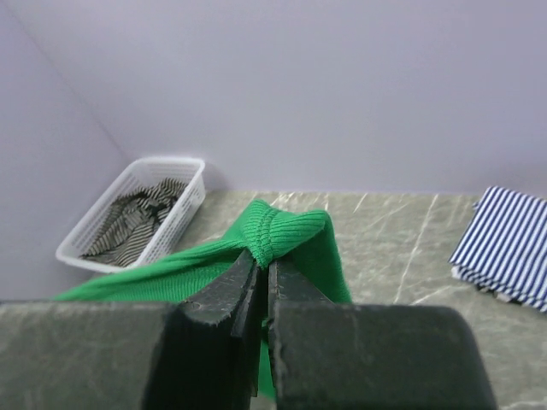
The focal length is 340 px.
If this photo were mirrored left to right, would the basket at [147, 171] end up on the right half? -> Yes.
Dragging the basket at [147, 171] to the left in the image: toward the centre or away from the centre? -> Away from the centre.
To get the striped cloth at [500, 254] more centred, should the arm rotate the camera a bit right? -> Yes.
